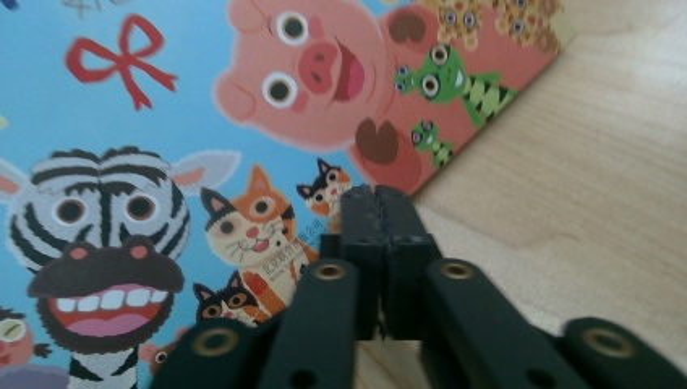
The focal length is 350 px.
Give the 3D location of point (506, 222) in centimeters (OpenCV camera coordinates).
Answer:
(5.2, 0.9, 11.2)

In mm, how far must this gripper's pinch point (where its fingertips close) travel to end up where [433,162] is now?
32

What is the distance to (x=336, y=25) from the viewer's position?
11.5 cm

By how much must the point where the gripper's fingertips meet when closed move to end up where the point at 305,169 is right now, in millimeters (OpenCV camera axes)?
(-19, -13, -16)

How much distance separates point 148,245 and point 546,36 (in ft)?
0.500

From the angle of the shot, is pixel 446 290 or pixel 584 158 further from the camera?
pixel 584 158

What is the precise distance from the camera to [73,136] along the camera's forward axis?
8.4 cm

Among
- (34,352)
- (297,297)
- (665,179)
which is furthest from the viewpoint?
(665,179)

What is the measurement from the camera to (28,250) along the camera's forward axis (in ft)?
0.266

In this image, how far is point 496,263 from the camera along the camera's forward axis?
10.7 centimetres

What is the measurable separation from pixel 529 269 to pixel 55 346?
0.407ft

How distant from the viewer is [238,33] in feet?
0.313

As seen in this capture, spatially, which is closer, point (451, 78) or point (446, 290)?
point (446, 290)

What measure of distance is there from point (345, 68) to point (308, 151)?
0.117ft

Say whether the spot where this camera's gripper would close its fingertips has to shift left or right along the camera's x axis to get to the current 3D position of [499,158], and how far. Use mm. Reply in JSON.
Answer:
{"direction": "right", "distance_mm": 46}

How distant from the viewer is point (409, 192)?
4.79 inches

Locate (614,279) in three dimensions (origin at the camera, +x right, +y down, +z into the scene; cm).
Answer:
(7.7, 2.4, 9.9)

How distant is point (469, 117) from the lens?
0.127 m

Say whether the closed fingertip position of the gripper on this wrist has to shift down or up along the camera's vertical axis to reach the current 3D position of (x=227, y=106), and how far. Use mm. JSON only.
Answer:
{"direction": "up", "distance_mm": 30}

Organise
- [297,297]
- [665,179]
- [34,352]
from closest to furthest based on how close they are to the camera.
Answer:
[297,297] < [34,352] < [665,179]

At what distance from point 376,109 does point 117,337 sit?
96 millimetres

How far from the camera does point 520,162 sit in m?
0.121

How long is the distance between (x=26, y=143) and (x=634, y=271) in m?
0.161

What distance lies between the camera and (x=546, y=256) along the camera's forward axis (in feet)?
0.345

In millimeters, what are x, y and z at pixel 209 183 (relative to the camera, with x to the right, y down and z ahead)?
(-34, -3, 91)

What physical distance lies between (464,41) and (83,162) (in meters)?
0.124
